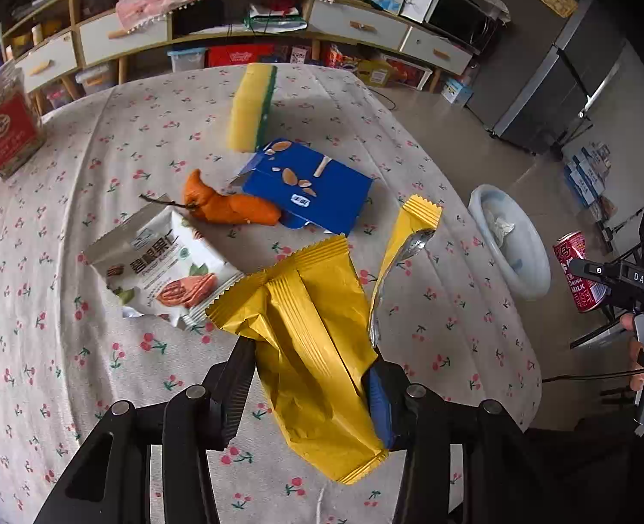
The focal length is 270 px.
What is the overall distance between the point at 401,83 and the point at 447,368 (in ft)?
4.958

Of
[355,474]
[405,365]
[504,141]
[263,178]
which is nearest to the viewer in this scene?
[355,474]

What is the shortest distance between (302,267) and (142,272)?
4.67 inches

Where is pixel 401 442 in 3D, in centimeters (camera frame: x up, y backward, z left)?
(-5.1, -6.0, -2.4)

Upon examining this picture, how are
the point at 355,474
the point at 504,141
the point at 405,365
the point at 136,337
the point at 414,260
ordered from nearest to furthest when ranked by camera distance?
1. the point at 355,474
2. the point at 136,337
3. the point at 405,365
4. the point at 414,260
5. the point at 504,141

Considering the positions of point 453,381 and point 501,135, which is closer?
point 453,381

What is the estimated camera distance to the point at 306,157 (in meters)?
0.207

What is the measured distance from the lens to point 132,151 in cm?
19.2

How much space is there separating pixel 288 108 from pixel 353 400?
0.295 meters

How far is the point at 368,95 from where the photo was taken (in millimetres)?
350

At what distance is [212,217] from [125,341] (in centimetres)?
10.2

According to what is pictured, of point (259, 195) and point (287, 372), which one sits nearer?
point (287, 372)

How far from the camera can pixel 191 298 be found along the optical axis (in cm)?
14.4

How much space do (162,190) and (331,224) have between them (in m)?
0.140

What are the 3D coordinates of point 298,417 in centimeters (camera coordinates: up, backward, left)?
(-5.8, -8.7, 0.8)

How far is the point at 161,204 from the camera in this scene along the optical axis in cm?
16.1

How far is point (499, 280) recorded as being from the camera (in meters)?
0.240

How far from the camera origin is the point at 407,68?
1085 millimetres

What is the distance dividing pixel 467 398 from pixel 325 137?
0.276 meters

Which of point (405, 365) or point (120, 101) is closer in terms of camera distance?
point (405, 365)

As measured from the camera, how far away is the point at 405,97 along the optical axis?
1118mm

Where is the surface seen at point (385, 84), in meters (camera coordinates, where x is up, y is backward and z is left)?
(0.931, -1.132, -0.343)

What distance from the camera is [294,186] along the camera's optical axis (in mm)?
191
